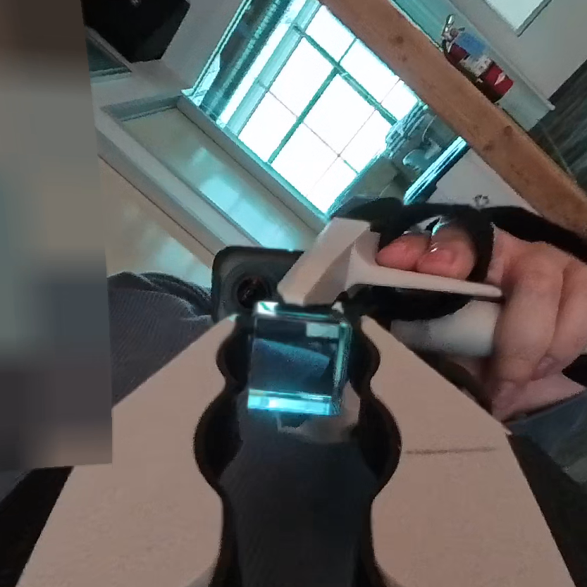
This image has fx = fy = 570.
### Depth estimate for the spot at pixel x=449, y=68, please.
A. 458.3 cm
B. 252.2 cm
B.

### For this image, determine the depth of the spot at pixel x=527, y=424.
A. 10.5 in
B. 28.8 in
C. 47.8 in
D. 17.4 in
A.

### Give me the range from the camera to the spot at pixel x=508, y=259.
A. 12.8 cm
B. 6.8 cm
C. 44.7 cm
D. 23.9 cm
D.

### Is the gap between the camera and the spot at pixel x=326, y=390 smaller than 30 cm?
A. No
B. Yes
B.

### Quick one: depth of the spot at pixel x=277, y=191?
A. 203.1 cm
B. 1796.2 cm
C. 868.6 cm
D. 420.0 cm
D.

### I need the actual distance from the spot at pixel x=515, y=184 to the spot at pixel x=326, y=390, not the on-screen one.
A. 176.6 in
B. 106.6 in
B.

